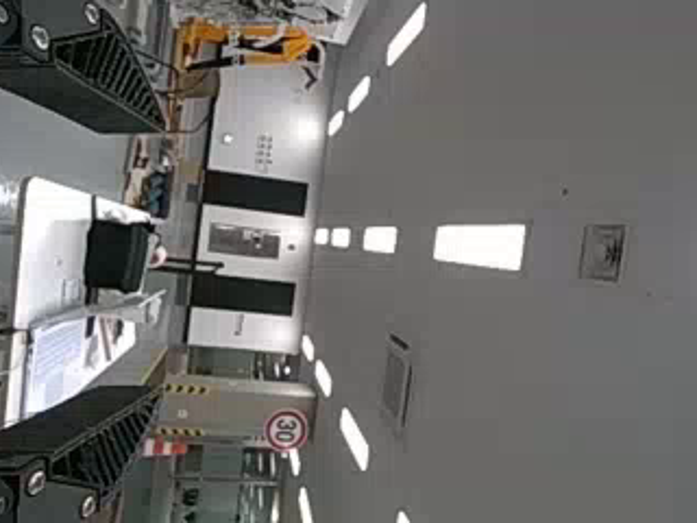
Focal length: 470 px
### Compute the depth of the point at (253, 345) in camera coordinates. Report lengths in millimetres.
It's 8881 millimetres away.

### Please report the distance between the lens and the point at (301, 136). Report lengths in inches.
Estimated at 353.4 inches.

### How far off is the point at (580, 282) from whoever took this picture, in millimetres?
Estimated at 2250 millimetres.

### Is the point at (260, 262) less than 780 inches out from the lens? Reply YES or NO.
YES.

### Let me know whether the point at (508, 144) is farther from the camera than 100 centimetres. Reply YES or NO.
YES.

